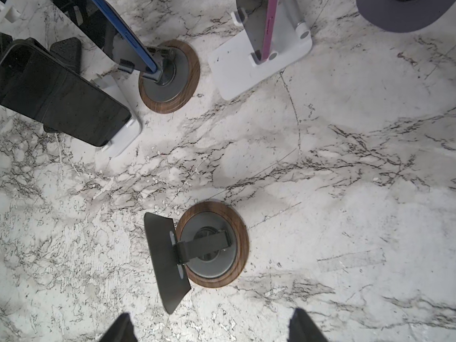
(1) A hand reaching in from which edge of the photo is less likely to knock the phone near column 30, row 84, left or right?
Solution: right
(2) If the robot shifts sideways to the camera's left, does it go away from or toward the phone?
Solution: toward
